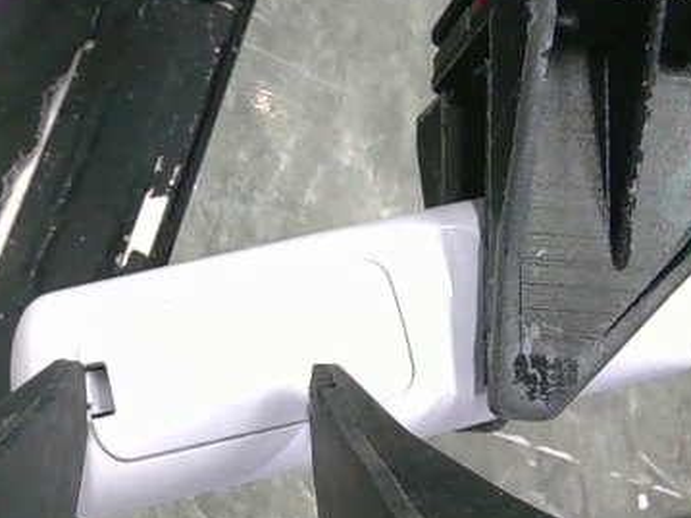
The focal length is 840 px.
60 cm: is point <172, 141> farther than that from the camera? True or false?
false

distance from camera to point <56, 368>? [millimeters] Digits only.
133

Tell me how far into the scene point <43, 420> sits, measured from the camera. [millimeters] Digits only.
111

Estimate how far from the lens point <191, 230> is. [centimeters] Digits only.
37.8

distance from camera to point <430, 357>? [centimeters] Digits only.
16.2

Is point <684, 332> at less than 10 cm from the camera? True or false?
false

